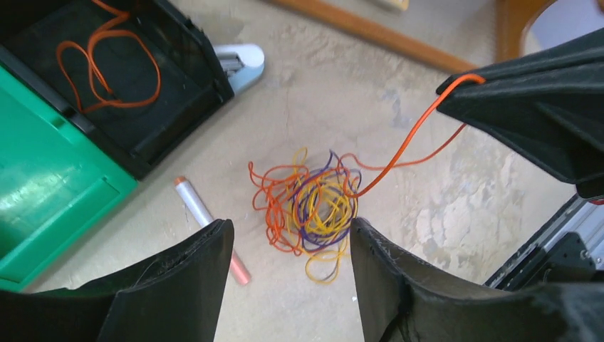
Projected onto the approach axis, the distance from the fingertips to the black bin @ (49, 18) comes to 21.4 cm.
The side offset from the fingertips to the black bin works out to 23.0 cm left.
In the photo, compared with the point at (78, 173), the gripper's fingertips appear lower.
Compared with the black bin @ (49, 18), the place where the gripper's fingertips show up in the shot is lower.
